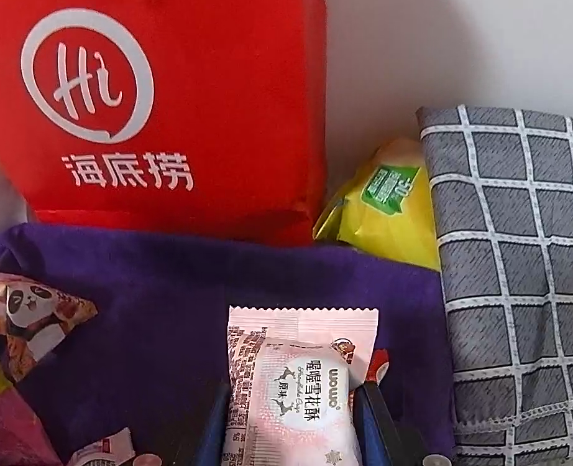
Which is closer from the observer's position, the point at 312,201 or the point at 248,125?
the point at 248,125

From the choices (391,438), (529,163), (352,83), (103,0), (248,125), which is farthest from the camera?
(352,83)

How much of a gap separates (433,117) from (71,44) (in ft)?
0.728

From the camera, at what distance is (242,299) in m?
0.246

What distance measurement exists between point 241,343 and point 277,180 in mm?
107

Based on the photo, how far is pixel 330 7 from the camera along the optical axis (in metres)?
0.225

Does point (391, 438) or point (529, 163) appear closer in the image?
point (391, 438)

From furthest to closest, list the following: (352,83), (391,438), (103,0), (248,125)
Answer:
(352,83)
(248,125)
(103,0)
(391,438)

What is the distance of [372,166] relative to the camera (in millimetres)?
262

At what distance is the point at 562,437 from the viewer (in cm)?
14.7

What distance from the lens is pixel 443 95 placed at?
25.8 cm

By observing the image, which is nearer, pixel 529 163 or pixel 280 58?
pixel 280 58

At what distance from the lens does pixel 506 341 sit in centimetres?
17.6

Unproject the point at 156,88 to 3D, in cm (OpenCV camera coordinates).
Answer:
(-6.2, -7.2, 16.9)

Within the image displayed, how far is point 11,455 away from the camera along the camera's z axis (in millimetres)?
155

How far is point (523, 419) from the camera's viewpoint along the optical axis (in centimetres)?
15.5

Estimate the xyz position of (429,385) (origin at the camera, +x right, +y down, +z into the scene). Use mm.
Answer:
(74, 77, 177)

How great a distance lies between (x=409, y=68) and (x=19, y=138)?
26.9 cm

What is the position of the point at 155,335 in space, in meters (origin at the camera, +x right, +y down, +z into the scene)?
(-0.087, 0.065, 0.234)

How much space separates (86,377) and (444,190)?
260 mm

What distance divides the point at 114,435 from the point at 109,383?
0.126ft

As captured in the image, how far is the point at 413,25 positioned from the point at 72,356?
32.5 cm

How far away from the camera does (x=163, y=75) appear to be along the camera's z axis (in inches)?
6.42
